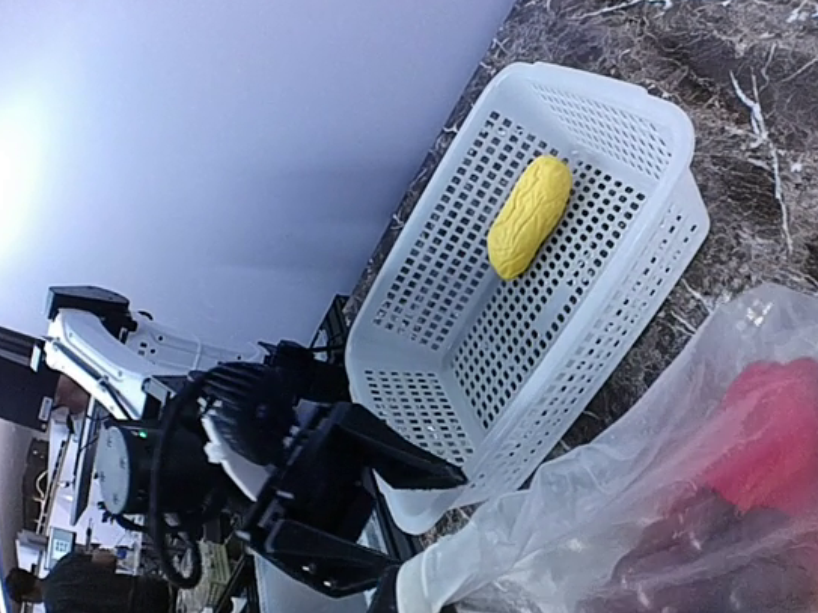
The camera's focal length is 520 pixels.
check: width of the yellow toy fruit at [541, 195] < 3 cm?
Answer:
no
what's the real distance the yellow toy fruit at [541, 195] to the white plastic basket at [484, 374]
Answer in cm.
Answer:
about 18.1 cm
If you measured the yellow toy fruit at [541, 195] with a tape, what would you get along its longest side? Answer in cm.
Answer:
about 11.8 cm
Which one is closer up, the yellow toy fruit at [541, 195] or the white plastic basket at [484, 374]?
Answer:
the yellow toy fruit
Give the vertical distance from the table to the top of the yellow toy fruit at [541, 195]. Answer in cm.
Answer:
about 5.2 cm
